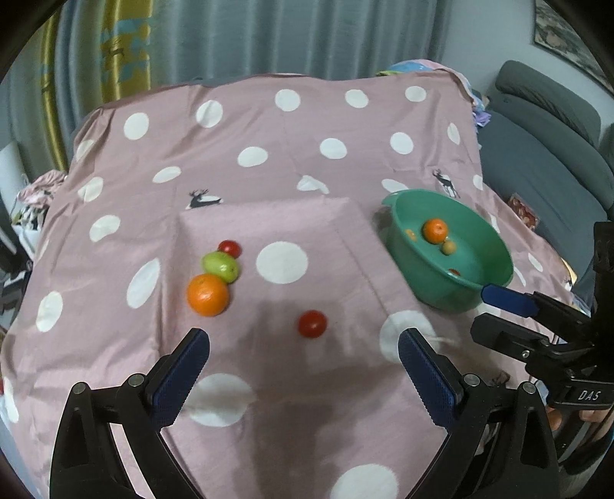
Of pixel <330, 372> and the spotted cloth @ <284, 161>, the one farther from the camera is the spotted cloth @ <284, 161>.
In camera coordinates, pixel <256, 250> has a depth of three hundred twenty-one millimetres.
The spotted cloth @ <284, 161> and pixel <490, 357> sit about five hundred twenty-nine millimetres from each other.
The distance between the lens and pixel <173, 115> is four hundred nineteen millimetres.
Measured from the camera, the closer of pixel <129, 128> and pixel <421, 290> is pixel <421, 290>.
From the lens, pixel <490, 357> is about two hundred twenty-five millimetres away.
Pixel <302, 339> appears at a camera distance of two hundred forty millimetres.
